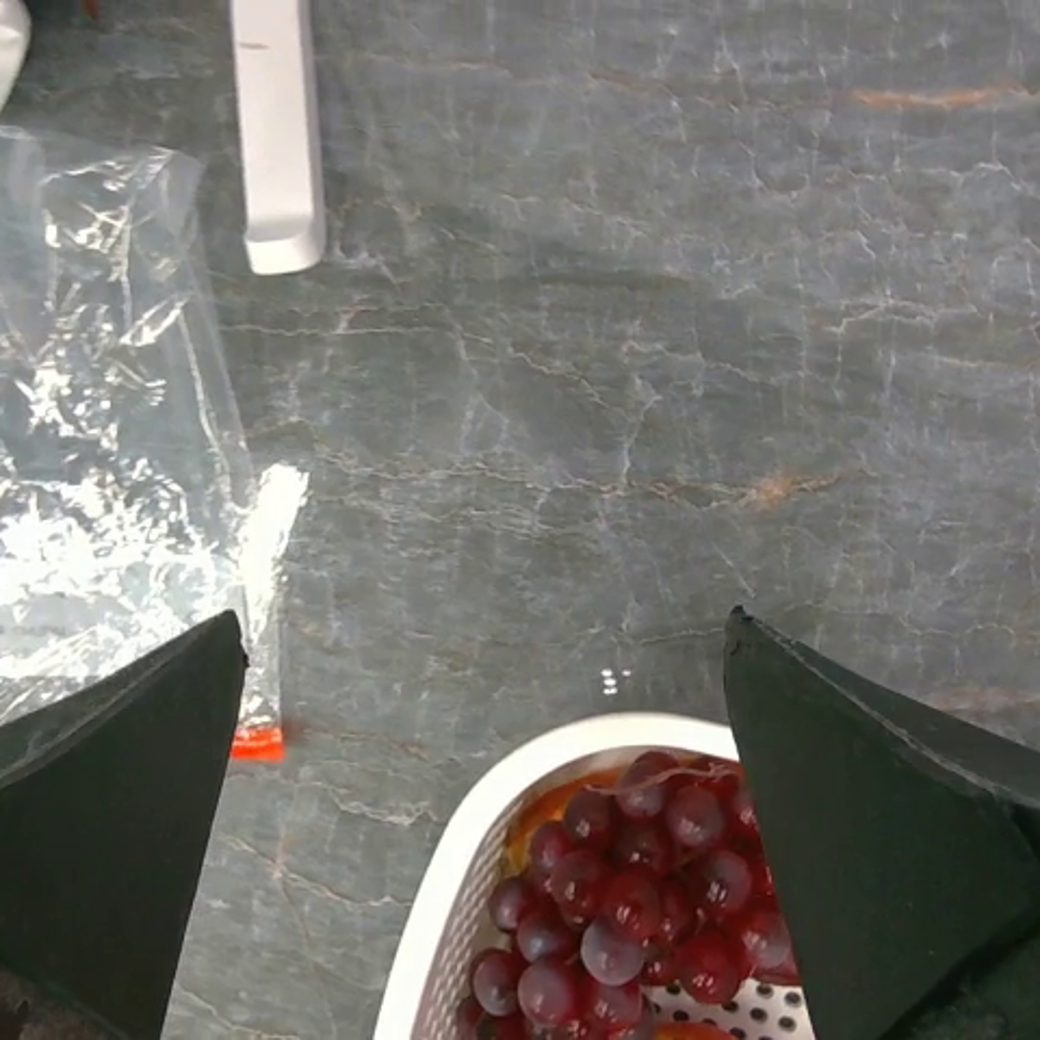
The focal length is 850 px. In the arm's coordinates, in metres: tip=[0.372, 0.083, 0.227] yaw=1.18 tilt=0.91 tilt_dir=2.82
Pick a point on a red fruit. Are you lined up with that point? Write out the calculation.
Red fruit: at (709, 958)
Spot straight below the gripper: (530, 593)
Offset right in the image ~ 0.059 m
Offset up in the image ~ -0.113 m
Image right, in the arm's axes = (cos(yaw), sin(yaw)) = (cos(1.18), sin(1.18)) = (0.381, 0.925)
Image up, in the arm's axes = (-sin(yaw), cos(yaw)) = (-0.925, 0.381)
Move = offset right * image right + offset up * image up = 0.059 * (0.381, 0.925) + (-0.113) * (-0.925, 0.381) = (0.127, 0.012) m
Target = tip + move = (0.372, 0.083) + (0.127, 0.012) = (0.499, 0.095) m
Distance to move = sqrt(0.127**2 + 0.012**2) = 0.128 m
Lined up (within 0.02 m)? 0.128 >= 0.02, so no
